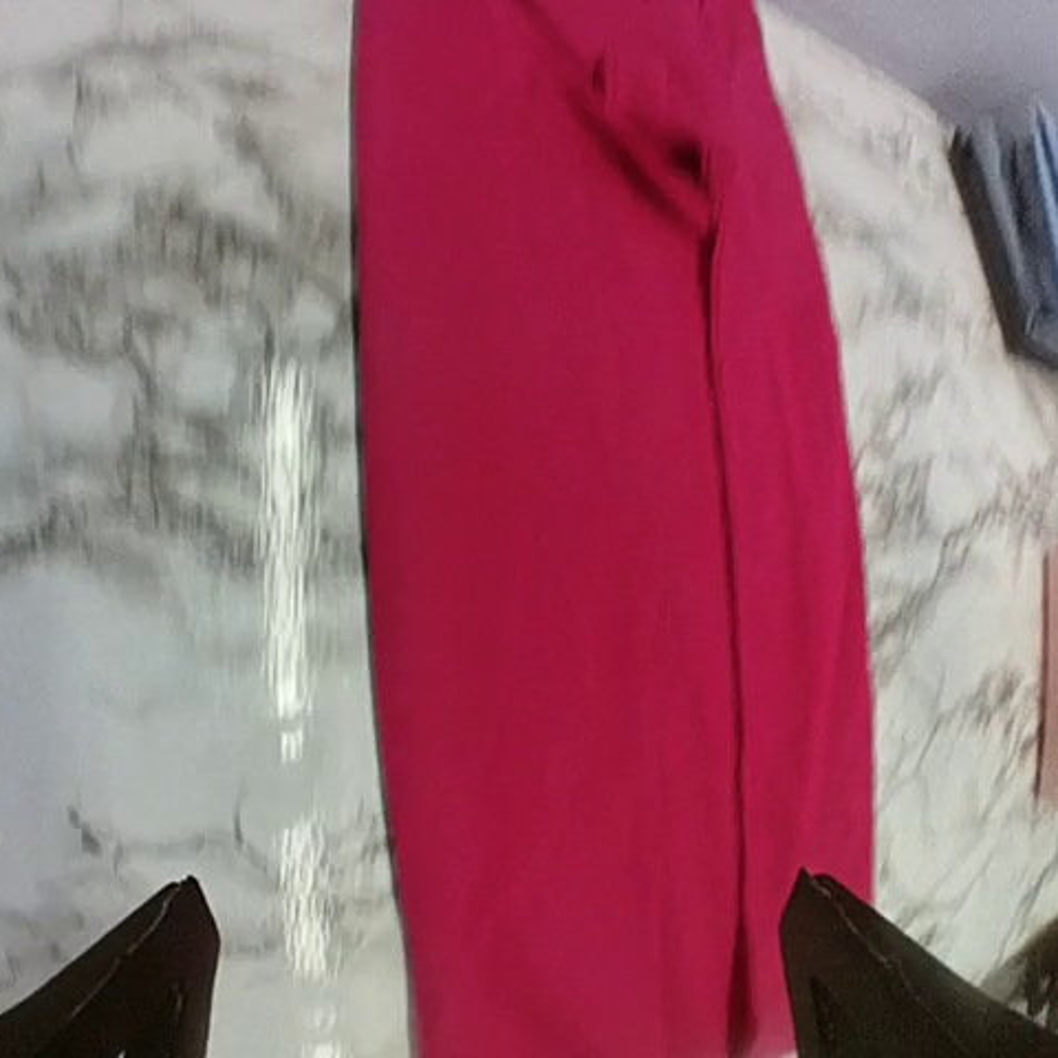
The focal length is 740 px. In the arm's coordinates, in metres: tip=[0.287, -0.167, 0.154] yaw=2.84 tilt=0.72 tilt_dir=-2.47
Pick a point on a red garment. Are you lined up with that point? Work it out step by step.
Red garment: pixel (622, 671)
Spot straight below the gripper: (296, 775)
Gap right in the image: about 0.122 m
Gap up in the image: about 0.032 m
Image right, in the arm's axes = (cos(yaw), sin(yaw)) = (cos(2.84), sin(2.84)) = (-0.955, 0.297)
Image up, in the arm's axes = (-sin(yaw), cos(yaw)) = (-0.297, -0.955)
Move = gap right * image right + gap up * image up = 0.122 * (-0.955, 0.297) + 0.032 * (-0.297, -0.955) = (-0.126, 0.006) m
Goal = tip + move = (0.287, -0.167) + (-0.126, 0.006) = (0.161, -0.161) m
Length of the move = sqrt((-0.126)^2 + 0.006^2) = 0.126 m
Lined up (within 0.02 m)? 0.126 >= 0.02, so no
